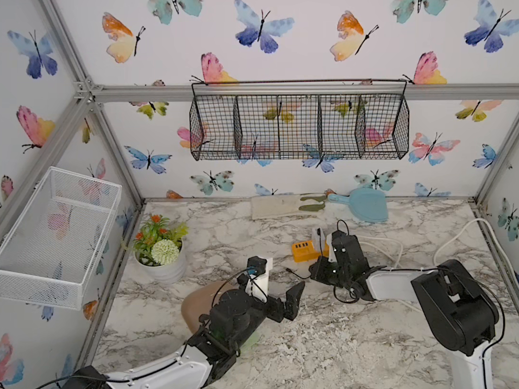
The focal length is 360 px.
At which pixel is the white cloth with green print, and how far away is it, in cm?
(267, 207), 120.4 cm
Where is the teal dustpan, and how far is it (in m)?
(369, 204), 1.220 m
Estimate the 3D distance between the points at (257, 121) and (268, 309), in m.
0.537
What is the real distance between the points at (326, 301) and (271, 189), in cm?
45.8
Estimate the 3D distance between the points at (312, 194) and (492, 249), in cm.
59.6
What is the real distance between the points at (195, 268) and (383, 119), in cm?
68.3
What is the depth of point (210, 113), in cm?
97.8
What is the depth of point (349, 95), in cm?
94.3
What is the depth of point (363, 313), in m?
0.966
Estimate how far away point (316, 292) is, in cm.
101.1
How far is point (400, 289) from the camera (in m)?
0.680
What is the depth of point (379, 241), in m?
1.139
